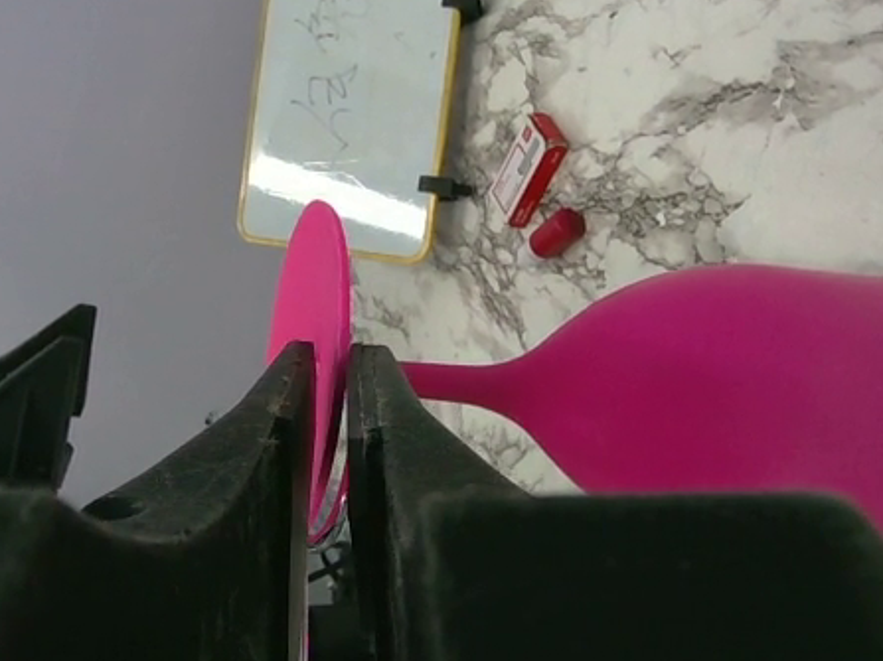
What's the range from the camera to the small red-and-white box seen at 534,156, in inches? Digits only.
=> 19.9
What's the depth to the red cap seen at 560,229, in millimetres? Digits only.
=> 469
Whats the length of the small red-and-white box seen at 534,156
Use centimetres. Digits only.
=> 6.8
